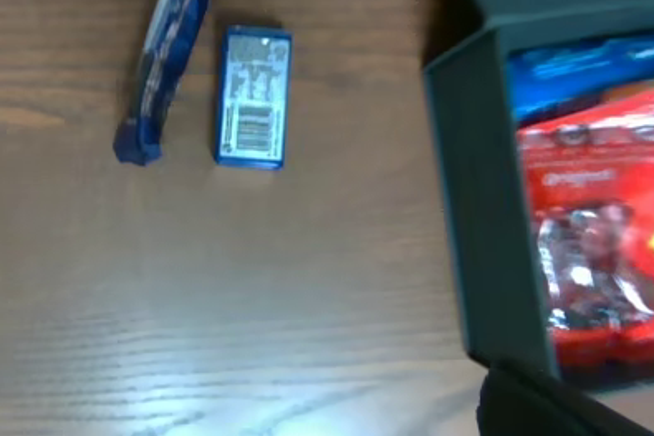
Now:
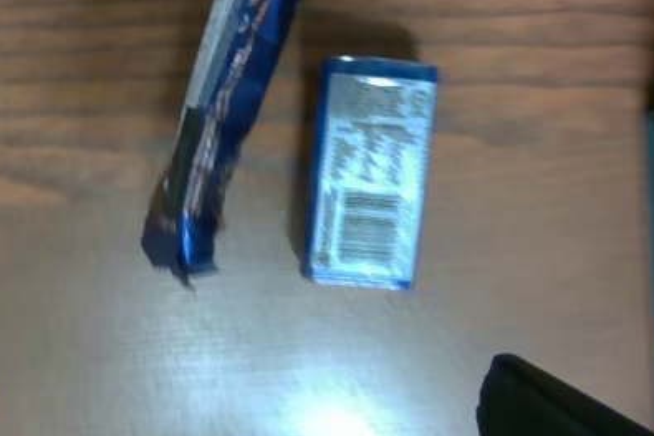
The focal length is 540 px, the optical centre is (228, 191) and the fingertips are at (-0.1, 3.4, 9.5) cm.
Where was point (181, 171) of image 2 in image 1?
[139, 88]
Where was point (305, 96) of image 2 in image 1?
[216, 59]
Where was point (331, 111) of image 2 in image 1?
[230, 59]
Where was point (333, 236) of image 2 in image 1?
[232, 133]
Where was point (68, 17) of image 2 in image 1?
[68, 10]
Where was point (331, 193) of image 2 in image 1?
[231, 106]
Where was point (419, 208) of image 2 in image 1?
[283, 115]
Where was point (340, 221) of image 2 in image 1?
[236, 124]
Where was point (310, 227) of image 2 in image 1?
[219, 131]
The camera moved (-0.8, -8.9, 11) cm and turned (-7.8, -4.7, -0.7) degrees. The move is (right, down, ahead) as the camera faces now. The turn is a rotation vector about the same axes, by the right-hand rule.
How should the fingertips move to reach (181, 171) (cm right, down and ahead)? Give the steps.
Match in image 1: (139, 88)
Lens distortion: small
Corrected for the turn = (139, 88) rotated by (7.8, 4.7, 0.7) degrees = (183, 10)
Parallax in y = 10 - 171 = -161 px
Pixels from centre = 10 - 191 = -181 px
Depth = (focal length × move down - pixels from centre × move ahead) / parallax = (540 × (-8.9) - (-181) × 11) / (-161) = (-4806 - (-1991)) / (-161) = -2815 / (-161) = 17.5 cm
Right of the camera = (x - centre x) × depth / focal length = (181 - 228) × 17.5 / 540 = -1.5 cm
Down from the camera = (y - centre y) × depth / focal length = (171 - 191) × 17.5 / 540 = -0.6 cm
From the fingertips = (right, down, depth) - fingertips = (-1.5, -0.6, 17.5) - (-0.1, 3.4, 9.5) = (-1.4, -4.0, 8.0) cm
If I closed now, would that point be between the fingertips? no
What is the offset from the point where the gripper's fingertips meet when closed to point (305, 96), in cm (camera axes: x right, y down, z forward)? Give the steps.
Match in image 1: (216, 59)
Lens distortion: small
Corrected for the turn = (216, 59) rotated by (7.8, 4.7, 0.7) degrees = (263, -22)
Parallax in y = -22 - 96 = -118 px
Pixels from centre = -22 - 191 = -213 px
Depth = (focal length × move down - pixels from centre × move ahead) / parallax = (540 × (-8.9) - (-213) × 11) / (-118) = (-4806 - (-2343)) / (-118) = -2463 / (-118) = 20.9 cm
Right of the camera = (x - centre x) × depth / focal length = (305 - 228) × 20.9 / 540 = 3.0 cm
Down from the camera = (y - centre y) × depth / focal length = (96 - 191) × 20.9 / 540 = -3.7 cm
From the fingertips = (right, down, depth) - fingertips = (3.0, -3.7, 20.9) - (-0.1, 3.4, 9.5) = (3.1, -7.1, 11.4) cm
If I closed now, would that point be between the fingertips? no
